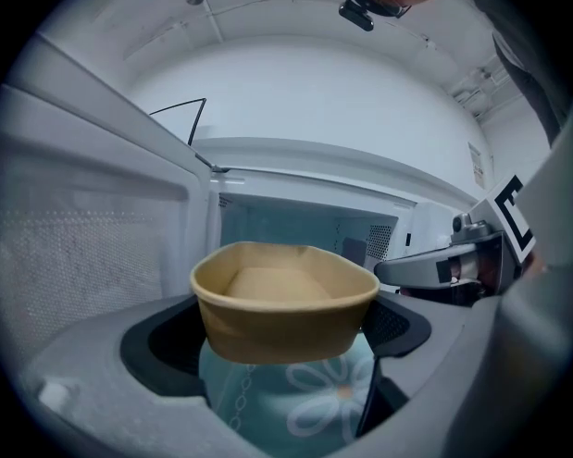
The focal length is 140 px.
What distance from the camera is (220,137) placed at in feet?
2.756

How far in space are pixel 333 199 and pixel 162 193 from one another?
19.1 cm

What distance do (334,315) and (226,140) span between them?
116.2cm

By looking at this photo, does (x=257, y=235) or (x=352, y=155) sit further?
(x=352, y=155)

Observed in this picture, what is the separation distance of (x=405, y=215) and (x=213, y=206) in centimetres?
30.6

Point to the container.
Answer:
(282, 302)

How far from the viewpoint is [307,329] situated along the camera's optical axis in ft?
0.172

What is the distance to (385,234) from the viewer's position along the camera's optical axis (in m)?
0.230

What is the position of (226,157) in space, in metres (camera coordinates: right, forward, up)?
(-0.475, 0.980, 0.563)

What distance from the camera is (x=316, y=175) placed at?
96.8 centimetres

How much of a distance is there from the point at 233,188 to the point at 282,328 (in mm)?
167

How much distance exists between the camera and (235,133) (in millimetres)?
841

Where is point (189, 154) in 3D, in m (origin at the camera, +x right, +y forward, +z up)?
(-0.088, 0.102, 0.067)

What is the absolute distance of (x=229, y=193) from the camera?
173 millimetres

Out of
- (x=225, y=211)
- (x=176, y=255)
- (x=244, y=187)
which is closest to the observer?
(x=176, y=255)

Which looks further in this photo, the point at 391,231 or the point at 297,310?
the point at 391,231

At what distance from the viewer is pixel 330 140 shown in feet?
2.723

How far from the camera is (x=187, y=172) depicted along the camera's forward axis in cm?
10.6
